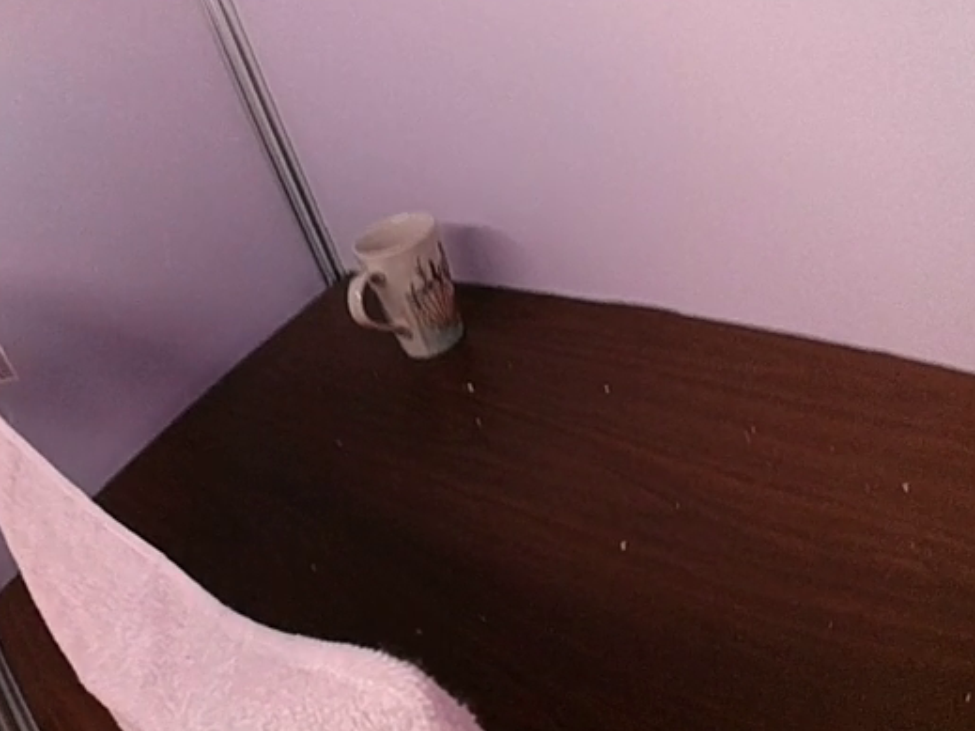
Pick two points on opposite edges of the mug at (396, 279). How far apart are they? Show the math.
Actual size ≈ 15.6 cm
Opposite edges: (382, 220), (415, 357)
Size in pixels = sqrt((415 - 382)^2 + (357 - 220)^2) = 141 px
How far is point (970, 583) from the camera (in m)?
0.323
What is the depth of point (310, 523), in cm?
55.5
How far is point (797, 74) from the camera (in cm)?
40.1
